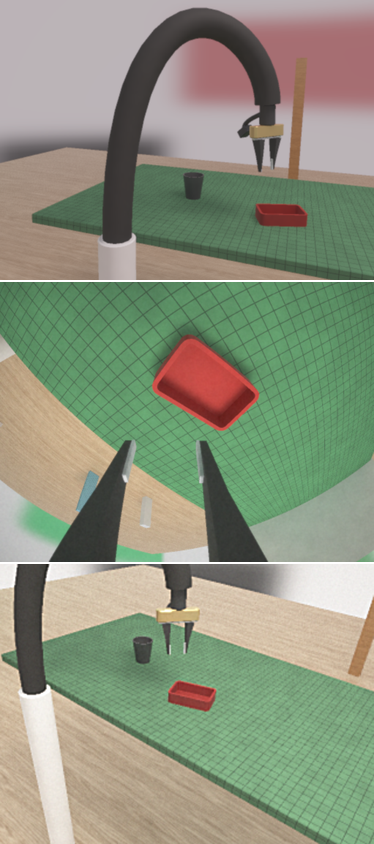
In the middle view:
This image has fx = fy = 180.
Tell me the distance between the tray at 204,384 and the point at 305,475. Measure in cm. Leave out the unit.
45.5

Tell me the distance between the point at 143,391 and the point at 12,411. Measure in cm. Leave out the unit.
198.8

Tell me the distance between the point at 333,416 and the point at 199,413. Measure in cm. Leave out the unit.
33.4

